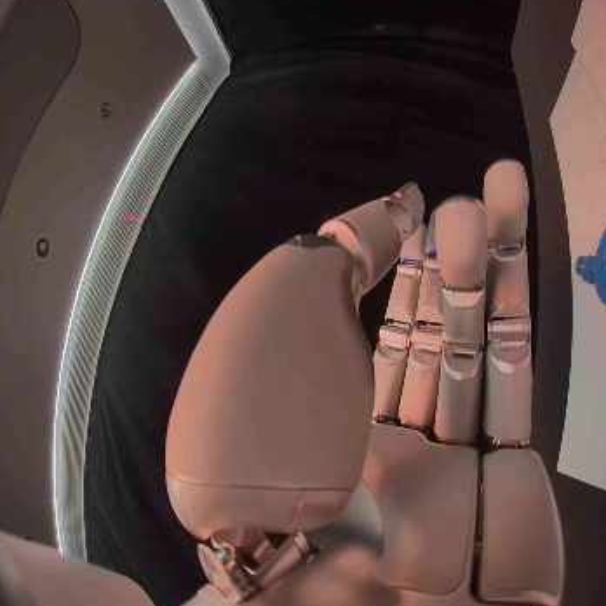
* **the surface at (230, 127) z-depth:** 42 in
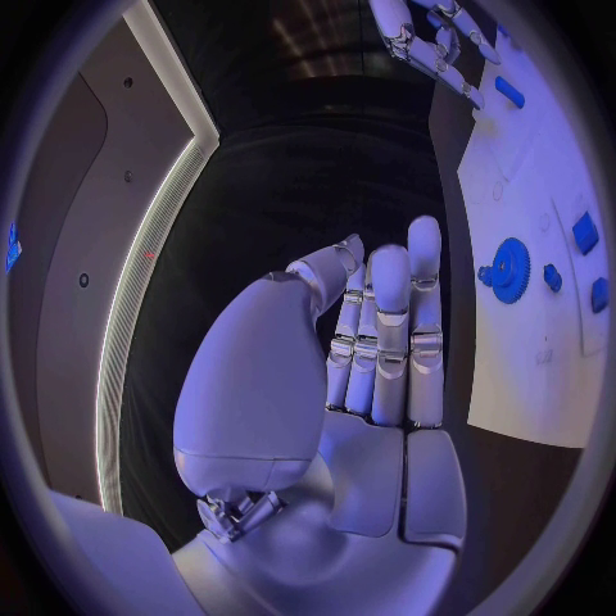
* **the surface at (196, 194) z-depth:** 42 in
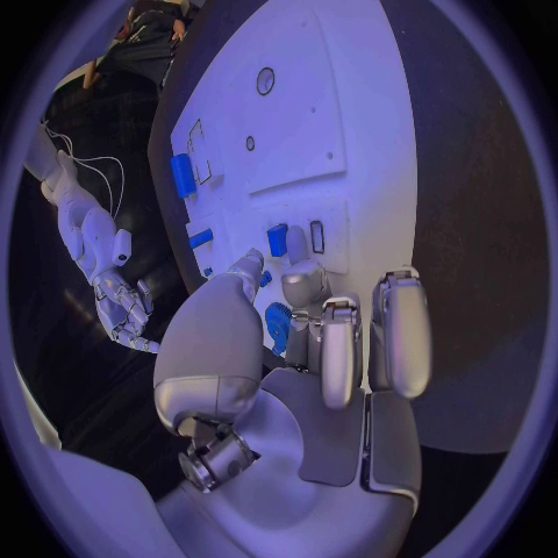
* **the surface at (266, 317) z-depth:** 8 in
